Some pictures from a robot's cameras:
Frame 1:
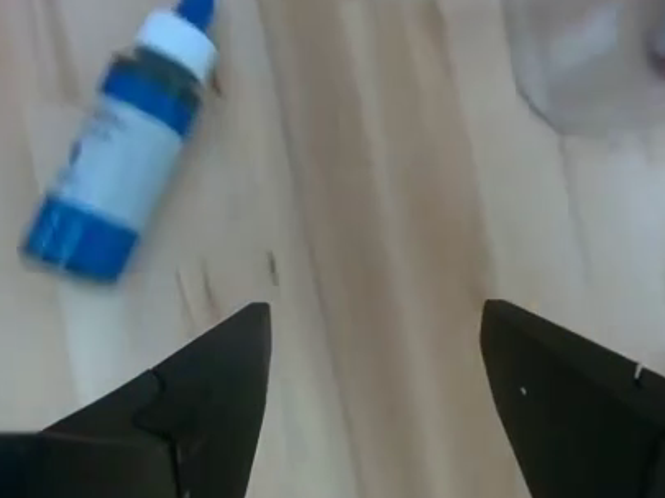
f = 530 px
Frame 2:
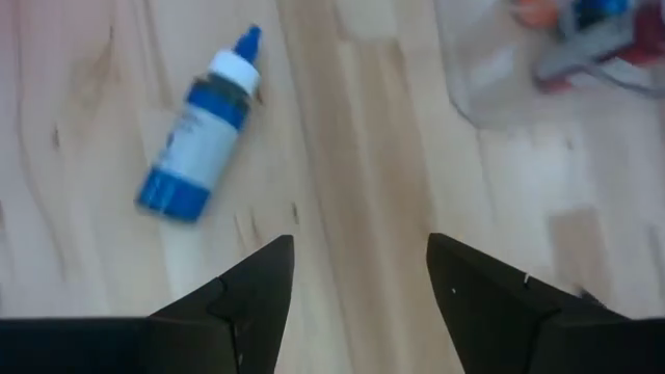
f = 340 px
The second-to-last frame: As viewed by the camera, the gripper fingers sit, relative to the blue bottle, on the right.
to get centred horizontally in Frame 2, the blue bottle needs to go right.
